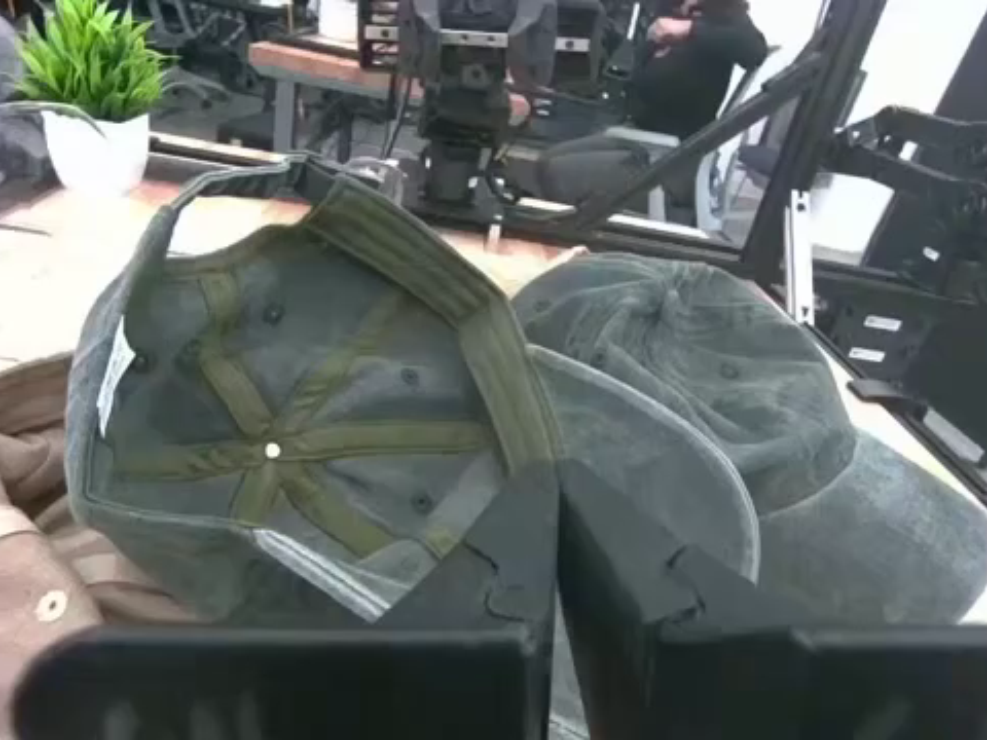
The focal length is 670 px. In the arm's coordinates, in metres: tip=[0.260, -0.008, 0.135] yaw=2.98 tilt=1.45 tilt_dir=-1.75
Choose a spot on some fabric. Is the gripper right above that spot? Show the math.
Fabric: at (323, 410)
Spot straight below the gripper: below the image
Offset right in the image ≈ -0.075 m
Offset up in the image ≈ 0.173 m
Image right, in the arm's axes = (cos(yaw), sin(yaw)) = (cos(2.98), sin(2.98)) = (-0.987, 0.161)
Image up, in the arm's axes = (-sin(yaw), cos(yaw)) = (-0.161, -0.987)
Move = offset right × image right + offset up × image up = -0.075 × (-0.987, 0.161) + 0.173 × (-0.161, -0.987) = (0.046, -0.183) m
Goal = tip + move = (0.260, -0.008) + (0.046, -0.183) = (0.306, -0.191) m
Distance to move = √(0.046² + (-0.183)²) = 0.189 m
Lined up (within 0.02 m)? 0.189 ≥ 0.02, so no
